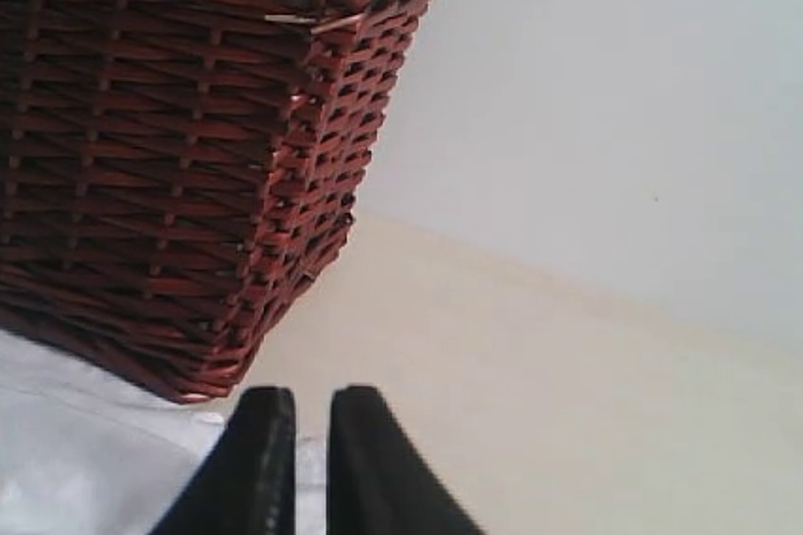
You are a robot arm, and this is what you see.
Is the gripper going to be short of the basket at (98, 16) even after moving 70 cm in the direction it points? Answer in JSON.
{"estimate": false}
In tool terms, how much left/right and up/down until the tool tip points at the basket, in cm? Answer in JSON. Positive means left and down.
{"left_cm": 8.4, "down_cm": -0.5}
